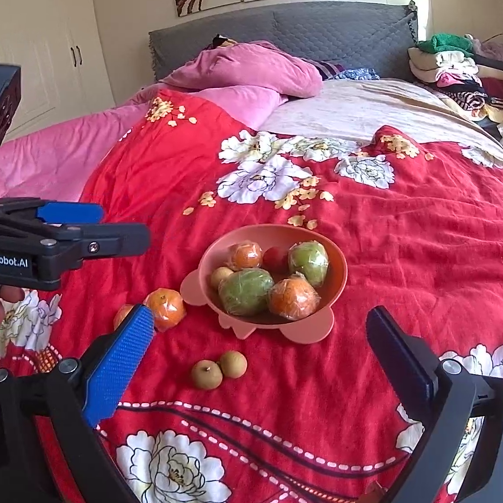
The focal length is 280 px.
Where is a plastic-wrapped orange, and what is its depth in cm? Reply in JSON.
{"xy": [293, 299], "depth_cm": 22.8}
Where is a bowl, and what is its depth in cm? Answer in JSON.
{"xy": [195, 289], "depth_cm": 27.6}
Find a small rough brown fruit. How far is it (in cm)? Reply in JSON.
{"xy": [206, 372], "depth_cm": 20.0}
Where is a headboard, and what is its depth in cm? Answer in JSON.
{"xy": [356, 34], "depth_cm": 150.7}
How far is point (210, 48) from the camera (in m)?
1.710
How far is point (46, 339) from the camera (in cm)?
23.8
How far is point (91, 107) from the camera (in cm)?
220.4
